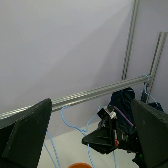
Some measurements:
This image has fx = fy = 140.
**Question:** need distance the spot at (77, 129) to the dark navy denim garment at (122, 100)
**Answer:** 41.9 cm

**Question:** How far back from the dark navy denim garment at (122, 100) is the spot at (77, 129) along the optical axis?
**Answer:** 17.4 cm

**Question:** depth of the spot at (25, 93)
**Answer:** 73.7 cm

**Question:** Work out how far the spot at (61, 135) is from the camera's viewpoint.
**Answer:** 97.0 cm

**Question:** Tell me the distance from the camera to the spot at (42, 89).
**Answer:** 77.8 cm

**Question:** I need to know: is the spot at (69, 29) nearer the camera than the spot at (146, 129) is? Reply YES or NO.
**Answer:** NO

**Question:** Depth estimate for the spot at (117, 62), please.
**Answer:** 99.1 cm

